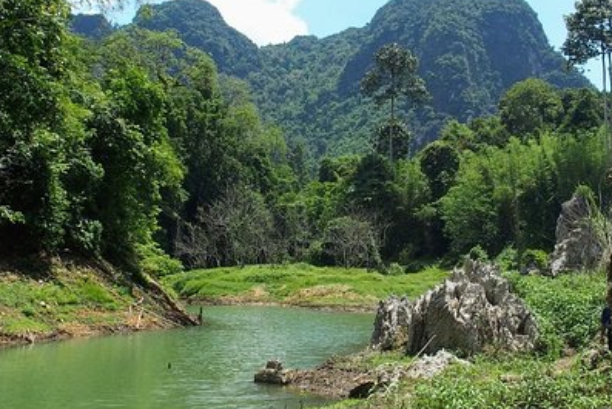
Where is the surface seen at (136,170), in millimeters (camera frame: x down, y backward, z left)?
(-1192, -28349, 5905)

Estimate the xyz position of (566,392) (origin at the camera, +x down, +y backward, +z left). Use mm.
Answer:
(2283, -9314, -3153)

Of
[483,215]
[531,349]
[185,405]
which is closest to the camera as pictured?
[185,405]

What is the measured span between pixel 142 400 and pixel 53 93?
8.63 m

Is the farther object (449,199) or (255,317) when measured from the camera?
(449,199)

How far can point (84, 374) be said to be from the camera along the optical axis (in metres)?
15.5

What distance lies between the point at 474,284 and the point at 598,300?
4146mm

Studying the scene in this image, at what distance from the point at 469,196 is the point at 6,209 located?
42.6m

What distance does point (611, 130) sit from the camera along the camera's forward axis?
173ft

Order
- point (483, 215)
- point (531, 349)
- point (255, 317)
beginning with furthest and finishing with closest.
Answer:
1. point (483, 215)
2. point (255, 317)
3. point (531, 349)

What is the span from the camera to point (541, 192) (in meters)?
55.6

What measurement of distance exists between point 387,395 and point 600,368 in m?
3.35

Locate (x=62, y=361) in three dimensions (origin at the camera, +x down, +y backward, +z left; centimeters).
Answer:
(328, -1703, 505)

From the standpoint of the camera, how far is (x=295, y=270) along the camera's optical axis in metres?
52.9

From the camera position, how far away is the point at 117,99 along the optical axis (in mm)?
28448

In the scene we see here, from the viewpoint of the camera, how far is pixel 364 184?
67.2 meters

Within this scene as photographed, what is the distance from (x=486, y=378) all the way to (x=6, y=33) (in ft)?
44.7

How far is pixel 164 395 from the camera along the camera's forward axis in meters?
13.7

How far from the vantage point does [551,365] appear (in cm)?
1340

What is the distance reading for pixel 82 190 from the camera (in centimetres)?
2724

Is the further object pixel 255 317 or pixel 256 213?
pixel 256 213

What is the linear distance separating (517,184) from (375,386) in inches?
1841

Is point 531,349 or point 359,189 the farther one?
point 359,189
